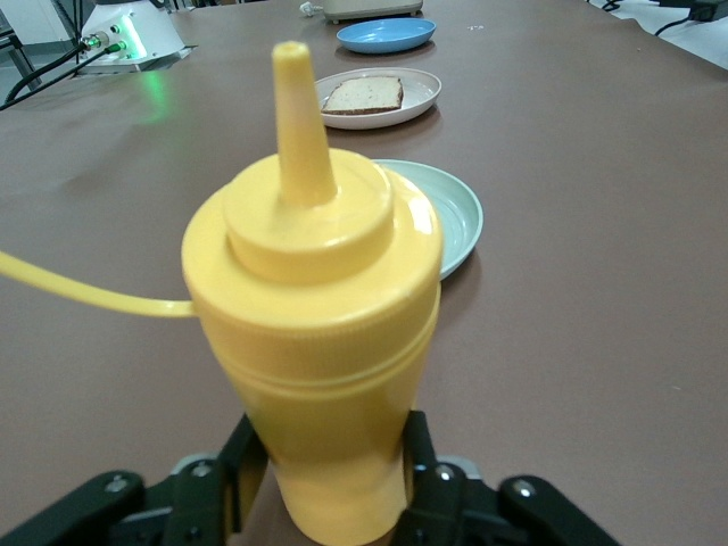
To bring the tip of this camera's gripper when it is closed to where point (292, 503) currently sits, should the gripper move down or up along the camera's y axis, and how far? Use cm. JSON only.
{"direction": "down", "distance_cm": 3.2}

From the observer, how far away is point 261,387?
0.336 feet

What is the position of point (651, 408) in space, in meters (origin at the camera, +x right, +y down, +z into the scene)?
(0.153, 0.072, 0.234)

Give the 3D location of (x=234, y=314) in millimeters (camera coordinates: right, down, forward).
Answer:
(-26, 8, 86)

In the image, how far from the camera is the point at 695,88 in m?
0.563

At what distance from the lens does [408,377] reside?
0.114m

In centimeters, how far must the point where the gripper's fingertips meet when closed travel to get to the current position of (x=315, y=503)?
2.7

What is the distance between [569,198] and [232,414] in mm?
333

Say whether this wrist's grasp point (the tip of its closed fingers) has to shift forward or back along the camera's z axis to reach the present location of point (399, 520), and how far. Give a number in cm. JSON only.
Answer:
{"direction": "back", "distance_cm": 7.3}

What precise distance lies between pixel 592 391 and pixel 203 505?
21.9cm

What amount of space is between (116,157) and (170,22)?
0.563m

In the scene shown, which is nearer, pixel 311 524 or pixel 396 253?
pixel 396 253

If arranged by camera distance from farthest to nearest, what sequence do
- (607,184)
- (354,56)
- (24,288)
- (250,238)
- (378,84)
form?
1. (354,56)
2. (378,84)
3. (607,184)
4. (24,288)
5. (250,238)

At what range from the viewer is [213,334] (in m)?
0.097

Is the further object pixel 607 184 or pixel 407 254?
pixel 607 184

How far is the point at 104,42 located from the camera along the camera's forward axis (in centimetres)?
89.6

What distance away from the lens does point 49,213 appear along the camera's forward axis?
1.536 feet

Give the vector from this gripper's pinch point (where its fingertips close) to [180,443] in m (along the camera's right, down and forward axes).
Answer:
(-0.094, 0.035, 0.082)

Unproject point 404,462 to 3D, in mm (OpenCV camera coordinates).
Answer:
(12, 61, 143)

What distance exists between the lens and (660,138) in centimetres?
46.9

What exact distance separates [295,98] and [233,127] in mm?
574

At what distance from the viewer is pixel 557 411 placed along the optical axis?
9.40 inches

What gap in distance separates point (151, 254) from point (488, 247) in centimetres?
29.2

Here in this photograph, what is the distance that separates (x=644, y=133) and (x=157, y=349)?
0.525m

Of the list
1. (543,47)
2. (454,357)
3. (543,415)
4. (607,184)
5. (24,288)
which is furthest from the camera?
(543,47)

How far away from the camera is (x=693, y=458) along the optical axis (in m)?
0.213
